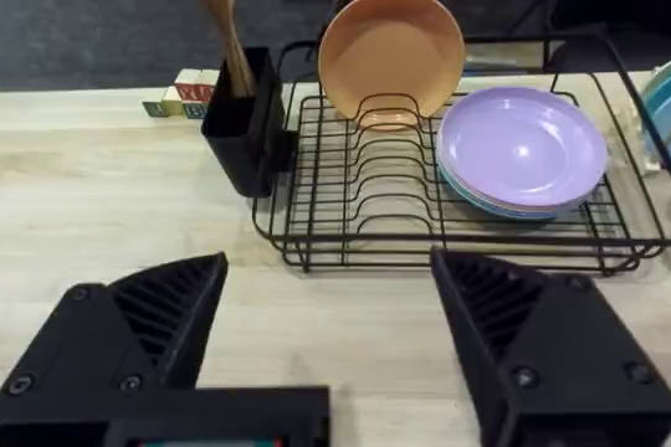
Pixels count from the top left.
I'm about to grab the purple plate seen at (x=524, y=149). How wide is it (centimeters)? Answer in JSON.
Answer: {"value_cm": 17.8}
